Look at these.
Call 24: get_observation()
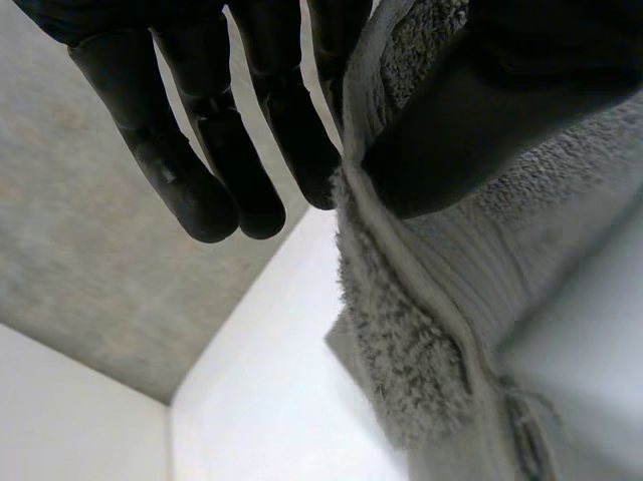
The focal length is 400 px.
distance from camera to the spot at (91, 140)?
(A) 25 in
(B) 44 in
A

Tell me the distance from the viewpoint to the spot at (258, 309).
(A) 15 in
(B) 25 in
B

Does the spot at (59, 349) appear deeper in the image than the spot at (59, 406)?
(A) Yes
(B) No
A

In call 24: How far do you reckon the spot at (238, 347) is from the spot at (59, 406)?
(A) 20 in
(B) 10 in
B

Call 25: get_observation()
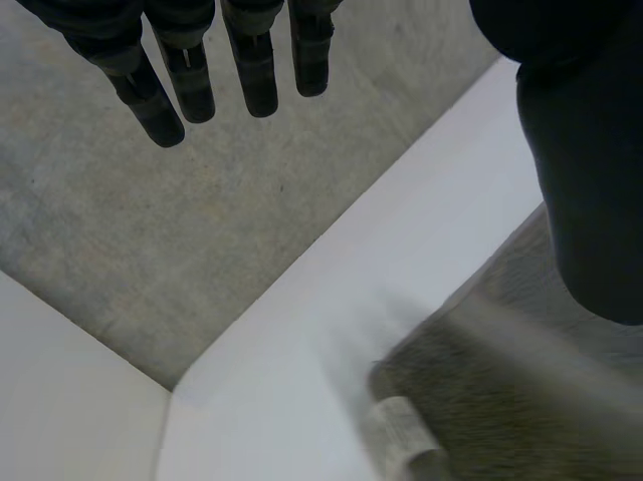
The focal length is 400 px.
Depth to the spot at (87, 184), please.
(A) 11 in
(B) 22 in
B

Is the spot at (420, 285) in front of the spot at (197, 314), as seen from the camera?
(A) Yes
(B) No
A

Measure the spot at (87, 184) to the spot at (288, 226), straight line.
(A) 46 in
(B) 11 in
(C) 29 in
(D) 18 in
B

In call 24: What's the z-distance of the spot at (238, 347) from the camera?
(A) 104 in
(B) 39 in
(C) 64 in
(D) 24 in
D

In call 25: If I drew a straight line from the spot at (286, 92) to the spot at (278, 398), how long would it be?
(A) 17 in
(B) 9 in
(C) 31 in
A

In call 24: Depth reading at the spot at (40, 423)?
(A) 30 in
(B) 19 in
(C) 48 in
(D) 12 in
B

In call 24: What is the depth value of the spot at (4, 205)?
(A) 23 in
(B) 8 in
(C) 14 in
A

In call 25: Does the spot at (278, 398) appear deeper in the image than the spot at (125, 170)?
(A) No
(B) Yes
A

